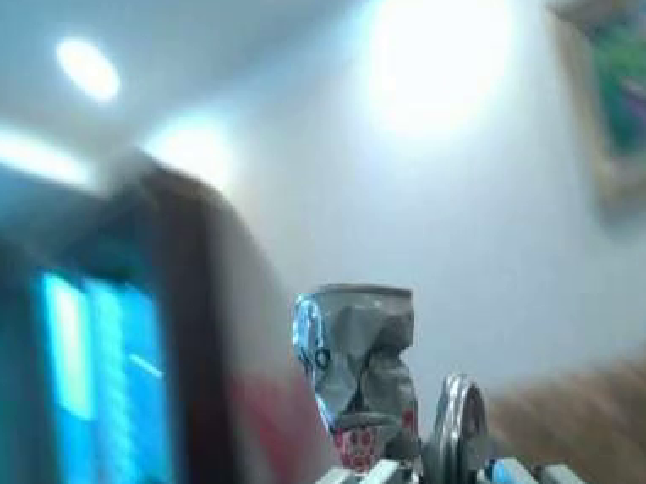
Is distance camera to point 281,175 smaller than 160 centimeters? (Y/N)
N

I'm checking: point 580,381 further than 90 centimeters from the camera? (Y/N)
Y

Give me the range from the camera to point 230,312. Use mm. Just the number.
2888

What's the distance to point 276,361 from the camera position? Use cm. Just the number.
270.5

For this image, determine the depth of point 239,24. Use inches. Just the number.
105.0

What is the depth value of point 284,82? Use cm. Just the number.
285.4

